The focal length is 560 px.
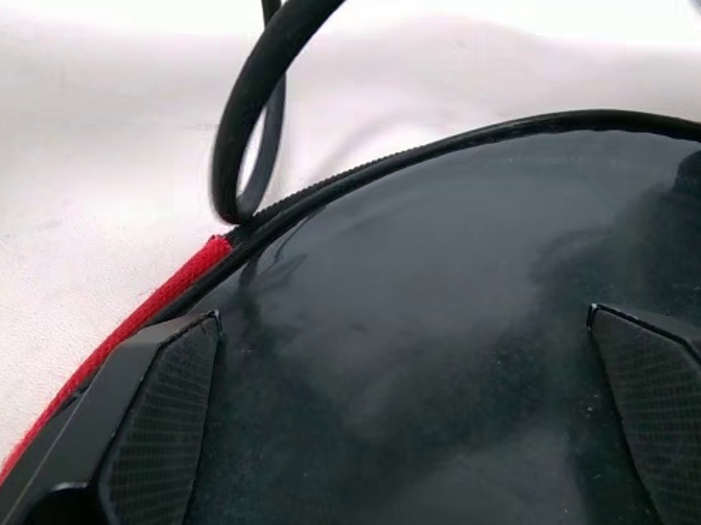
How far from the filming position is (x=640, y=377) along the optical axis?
3.31 inches

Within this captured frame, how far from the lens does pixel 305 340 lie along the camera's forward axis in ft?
0.340

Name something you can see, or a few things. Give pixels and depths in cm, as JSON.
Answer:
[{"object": "paddle", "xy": [468, 367], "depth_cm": 10.1}]

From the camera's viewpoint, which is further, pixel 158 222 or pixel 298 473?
pixel 158 222

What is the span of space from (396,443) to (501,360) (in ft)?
0.083

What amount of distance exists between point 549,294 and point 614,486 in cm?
3.8

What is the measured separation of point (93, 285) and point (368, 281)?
6.4 centimetres

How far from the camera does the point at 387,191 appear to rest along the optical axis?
12.6 centimetres

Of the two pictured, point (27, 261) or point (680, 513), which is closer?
point (680, 513)

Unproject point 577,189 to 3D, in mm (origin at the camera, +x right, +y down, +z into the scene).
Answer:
(52, -17, 129)

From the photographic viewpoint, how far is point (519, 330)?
0.348 ft

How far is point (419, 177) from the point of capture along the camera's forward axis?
12.9 centimetres

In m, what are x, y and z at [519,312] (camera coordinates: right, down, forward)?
(0.033, 0.010, 0.109)

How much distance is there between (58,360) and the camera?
0.114 m

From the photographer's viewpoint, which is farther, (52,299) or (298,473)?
(52,299)

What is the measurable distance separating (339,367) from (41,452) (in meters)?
0.051

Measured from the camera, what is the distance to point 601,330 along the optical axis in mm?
96

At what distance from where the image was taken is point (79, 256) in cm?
13.3
